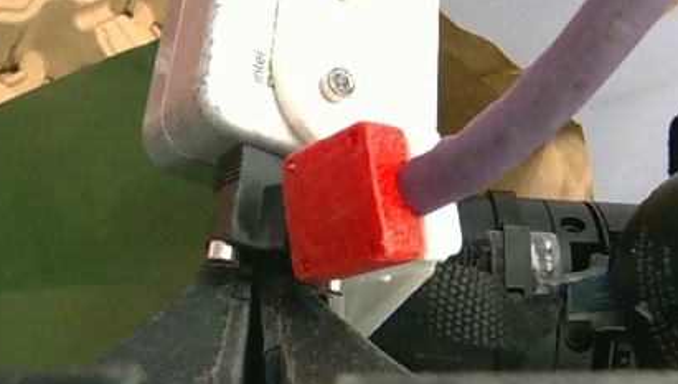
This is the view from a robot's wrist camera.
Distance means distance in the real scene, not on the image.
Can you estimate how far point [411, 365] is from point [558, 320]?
3.5 centimetres
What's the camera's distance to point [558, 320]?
17.0 centimetres
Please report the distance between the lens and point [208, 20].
10.7 centimetres
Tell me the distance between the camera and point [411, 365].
16.8 centimetres
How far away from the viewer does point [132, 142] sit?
17.6 centimetres
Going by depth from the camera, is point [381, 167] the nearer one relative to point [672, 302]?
yep
